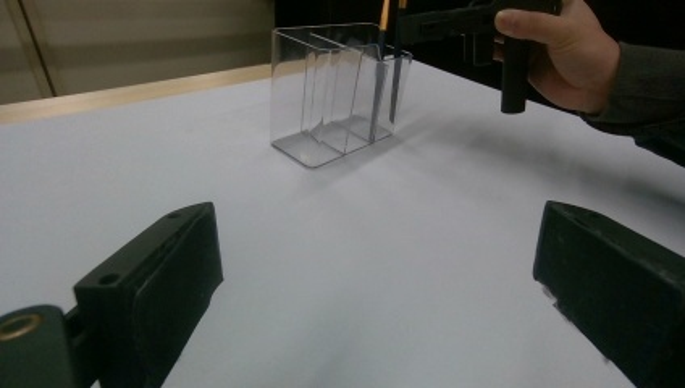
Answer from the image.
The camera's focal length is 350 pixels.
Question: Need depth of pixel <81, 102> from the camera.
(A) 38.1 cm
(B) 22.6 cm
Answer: A

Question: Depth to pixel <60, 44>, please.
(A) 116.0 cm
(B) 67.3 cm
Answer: A

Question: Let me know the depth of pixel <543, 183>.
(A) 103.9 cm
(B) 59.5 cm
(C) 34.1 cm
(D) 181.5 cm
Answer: C

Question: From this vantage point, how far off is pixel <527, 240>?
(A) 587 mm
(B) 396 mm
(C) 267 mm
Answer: C

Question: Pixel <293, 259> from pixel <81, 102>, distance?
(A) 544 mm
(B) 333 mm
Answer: B

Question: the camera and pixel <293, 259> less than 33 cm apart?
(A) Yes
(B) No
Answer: A

